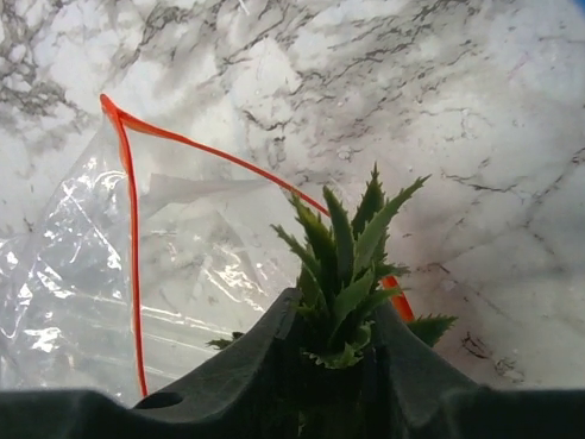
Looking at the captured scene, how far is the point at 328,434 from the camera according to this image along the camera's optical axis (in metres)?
0.122

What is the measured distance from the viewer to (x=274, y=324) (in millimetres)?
114

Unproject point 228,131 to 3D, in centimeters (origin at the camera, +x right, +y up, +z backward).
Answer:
(-3.2, 4.6, -27.7)

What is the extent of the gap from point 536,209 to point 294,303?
0.107 metres

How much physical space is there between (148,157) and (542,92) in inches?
9.18

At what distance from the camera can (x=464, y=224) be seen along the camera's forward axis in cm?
20.2

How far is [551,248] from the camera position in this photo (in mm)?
181

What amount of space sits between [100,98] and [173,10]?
0.290 ft

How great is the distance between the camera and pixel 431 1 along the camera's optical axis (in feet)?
0.631

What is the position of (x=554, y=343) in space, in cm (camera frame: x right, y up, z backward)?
(10.1, -4.8, -18.7)

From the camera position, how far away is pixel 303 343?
120 mm

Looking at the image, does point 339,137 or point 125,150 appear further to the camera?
point 125,150

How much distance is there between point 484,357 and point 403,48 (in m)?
0.132

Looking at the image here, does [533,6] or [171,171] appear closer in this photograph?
[533,6]

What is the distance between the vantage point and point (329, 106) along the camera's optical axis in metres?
0.233

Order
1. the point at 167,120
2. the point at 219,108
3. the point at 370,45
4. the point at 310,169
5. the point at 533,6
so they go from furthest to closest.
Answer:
the point at 167,120 → the point at 219,108 → the point at 310,169 → the point at 370,45 → the point at 533,6

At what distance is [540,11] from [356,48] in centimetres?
7.6

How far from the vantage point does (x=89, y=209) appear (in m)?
0.384

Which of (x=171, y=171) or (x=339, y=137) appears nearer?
(x=339, y=137)

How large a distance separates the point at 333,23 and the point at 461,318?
13.7cm

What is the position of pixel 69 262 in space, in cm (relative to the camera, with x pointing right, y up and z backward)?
(-16.7, -3.3, -41.2)

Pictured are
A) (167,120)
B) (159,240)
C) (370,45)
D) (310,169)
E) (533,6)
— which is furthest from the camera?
(159,240)

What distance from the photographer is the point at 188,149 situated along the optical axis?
11.85 inches
